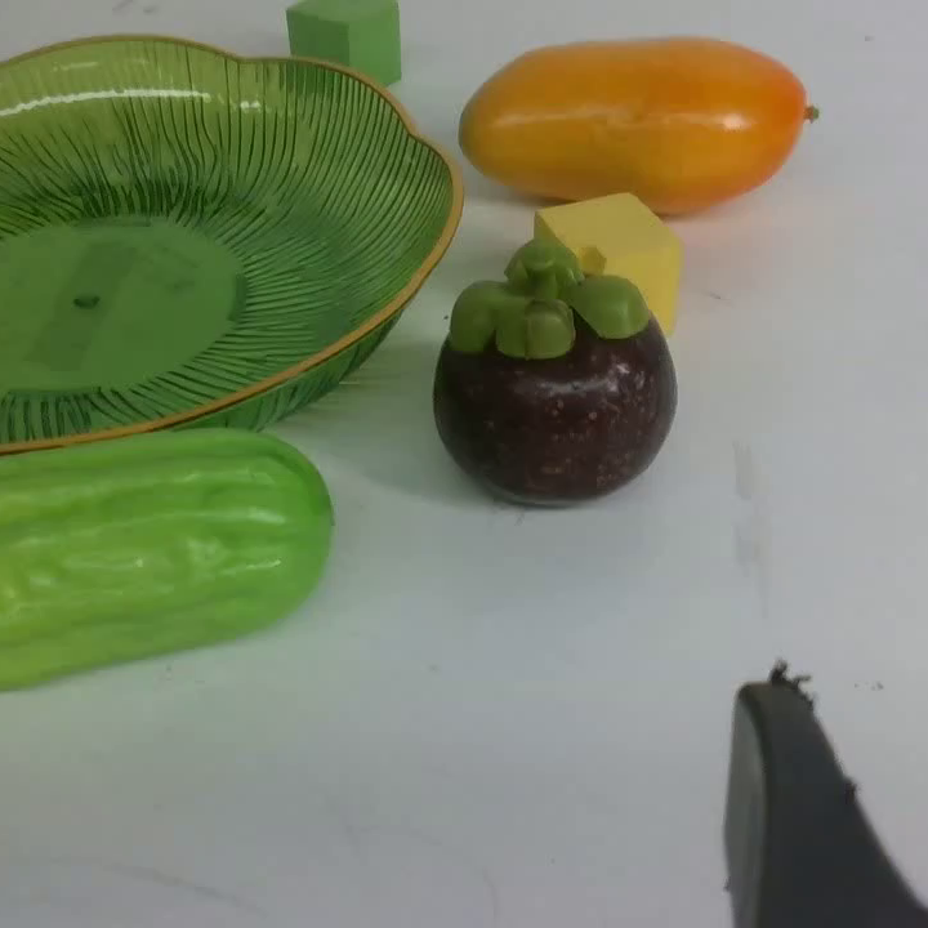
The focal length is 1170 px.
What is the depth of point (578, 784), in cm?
25.2
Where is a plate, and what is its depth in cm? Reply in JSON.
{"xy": [80, 242], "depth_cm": 40.0}
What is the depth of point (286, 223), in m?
0.41
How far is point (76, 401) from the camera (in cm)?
33.9
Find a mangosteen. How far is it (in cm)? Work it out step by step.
Location: (556, 391)
Opposite edges: (496, 494), (609, 276)
Apparent size = sqrt((609 - 496)^2 + (494 - 276)^2) = 246 px
Actual size ≈ 6.0 cm
Distance from the camera = focal length * actual size / apparent size = 1170 * 6.0 / 246 = 28.5 cm
